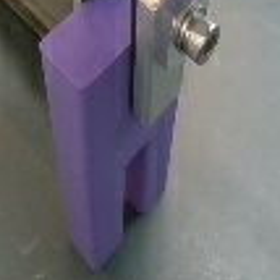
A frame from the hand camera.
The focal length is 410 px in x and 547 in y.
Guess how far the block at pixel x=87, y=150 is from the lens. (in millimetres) 141 millimetres.
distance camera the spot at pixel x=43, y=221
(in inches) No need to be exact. 8 inches.
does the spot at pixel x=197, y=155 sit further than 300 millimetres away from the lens No.
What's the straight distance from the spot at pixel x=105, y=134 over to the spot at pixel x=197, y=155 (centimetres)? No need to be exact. 9 centimetres.
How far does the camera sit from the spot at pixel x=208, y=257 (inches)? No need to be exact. 8 inches.
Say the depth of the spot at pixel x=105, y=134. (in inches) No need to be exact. 6 inches.
